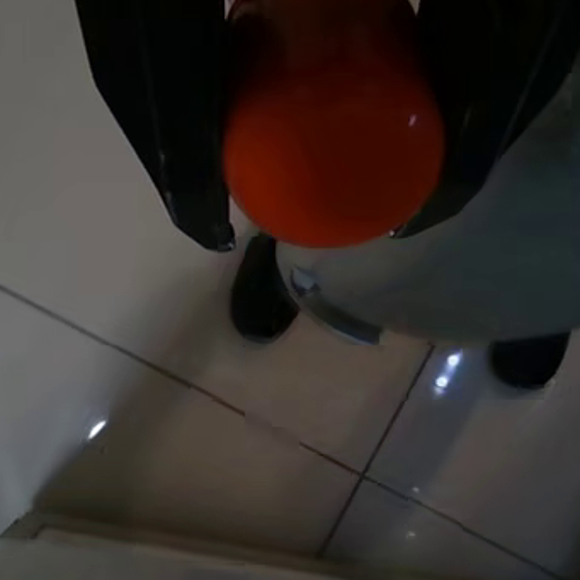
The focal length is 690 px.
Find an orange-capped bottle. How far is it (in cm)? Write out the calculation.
Location: (334, 147)
Opposite edges: (228, 79), (424, 79)
Size in the image = 424 - 228 = 196 px
Real size: about 2.1 cm
Depth = focal length * real size / size in the image = 690 * 2.1 / 196 = 7.4 cm
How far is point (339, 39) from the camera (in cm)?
7.5
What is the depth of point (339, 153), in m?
0.073
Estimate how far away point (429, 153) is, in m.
0.075
